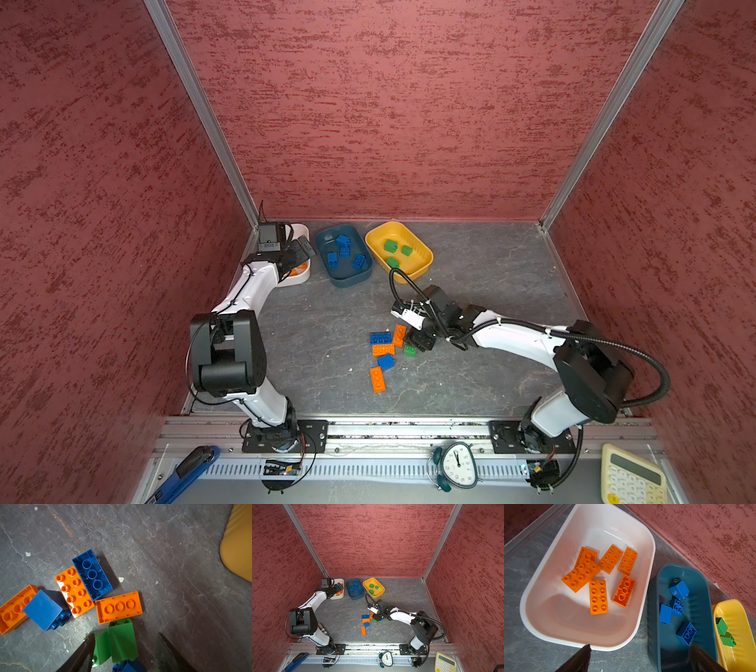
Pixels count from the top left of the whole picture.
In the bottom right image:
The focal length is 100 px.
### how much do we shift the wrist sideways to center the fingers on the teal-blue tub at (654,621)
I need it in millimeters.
31 millimeters to the right

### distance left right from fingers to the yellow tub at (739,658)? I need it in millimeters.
338 millimeters to the right

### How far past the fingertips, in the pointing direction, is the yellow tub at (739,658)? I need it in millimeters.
about 143 millimeters

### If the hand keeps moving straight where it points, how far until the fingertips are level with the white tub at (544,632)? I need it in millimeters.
about 36 millimeters

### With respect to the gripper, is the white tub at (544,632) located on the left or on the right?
left

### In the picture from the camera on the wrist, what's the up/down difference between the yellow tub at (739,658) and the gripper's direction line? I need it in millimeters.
250 millimeters down

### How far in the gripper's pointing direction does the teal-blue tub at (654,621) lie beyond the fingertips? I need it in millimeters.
about 95 millimeters

